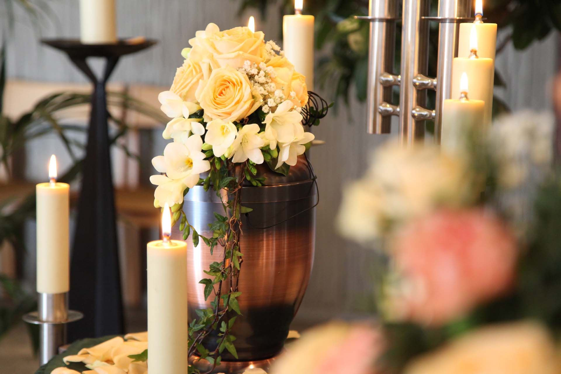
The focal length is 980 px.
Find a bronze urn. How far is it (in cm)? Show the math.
Position in the image: (262, 257)
Opposite edges: (240, 368), (273, 171)
Size in the image = sqrt((273 - 240)**2 + (368 - 171)**2) = 200 px
Physical size ~ 23.5 cm
Distance = focal length * physical size / size in the image = 980 * 23.5 / 200 = 115.2 cm
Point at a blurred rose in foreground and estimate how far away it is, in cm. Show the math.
Position in the image: (403, 189)
Opposite edges: (337, 218), (466, 164)
Size in the image = sqrt((466 - 337)**2 + (218 - 164)**2) = 140 px
Physical size ~ 9.6 cm
Distance = focal length * physical size / size in the image = 980 * 9.6 / 140 = 67.2 cm
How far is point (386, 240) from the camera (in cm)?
68.0
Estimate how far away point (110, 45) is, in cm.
169.5
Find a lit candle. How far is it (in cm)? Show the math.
Position in the image: (52, 234)
Opposite edges: (52, 156), (53, 292)
Size in the image = sqrt((53 - 52)**2 + (292 - 156)**2) = 136 px
Physical size ~ 18.1 cm
Distance = focal length * physical size / size in the image = 980 * 18.1 / 136 = 130.4 cm
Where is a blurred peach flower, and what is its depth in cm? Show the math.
Position in the image: (450, 264)
Opposite edges: (387, 301), (509, 230)
Size in the image = sqrt((509 - 387)**2 + (301 - 230)**2) = 141 px
Physical size ~ 9.4 cm
Distance = focal length * physical size / size in the image = 980 * 9.4 / 141 = 65.3 cm
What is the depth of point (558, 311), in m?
0.653
